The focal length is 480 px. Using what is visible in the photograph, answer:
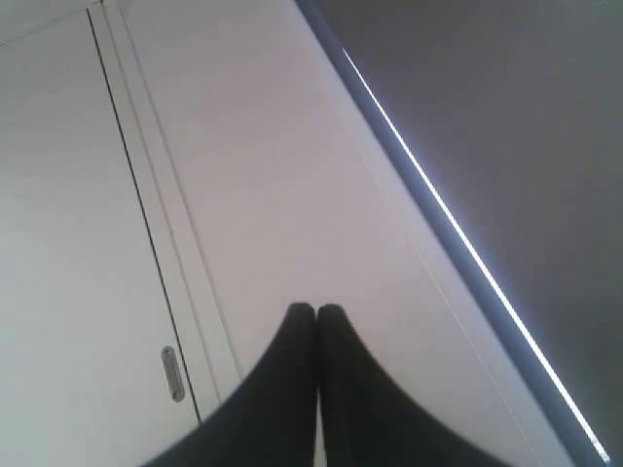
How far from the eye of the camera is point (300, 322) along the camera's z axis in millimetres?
105

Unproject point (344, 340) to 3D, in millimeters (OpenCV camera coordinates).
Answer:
(7, 26, 96)

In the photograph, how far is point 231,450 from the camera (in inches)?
2.45

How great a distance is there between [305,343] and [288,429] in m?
0.027

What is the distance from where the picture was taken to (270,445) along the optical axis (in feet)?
0.211

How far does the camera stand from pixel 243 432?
6.7 cm

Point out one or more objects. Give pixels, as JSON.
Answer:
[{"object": "small metal cabinet handle", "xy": [171, 374]}]

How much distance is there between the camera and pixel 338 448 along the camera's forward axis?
0.214 feet

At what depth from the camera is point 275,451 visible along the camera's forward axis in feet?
0.206

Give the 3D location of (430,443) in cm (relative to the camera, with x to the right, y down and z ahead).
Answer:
(1.6, 3.0, 6.3)

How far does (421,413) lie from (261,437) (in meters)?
0.025

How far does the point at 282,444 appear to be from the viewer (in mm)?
65

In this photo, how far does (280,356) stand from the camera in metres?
0.090
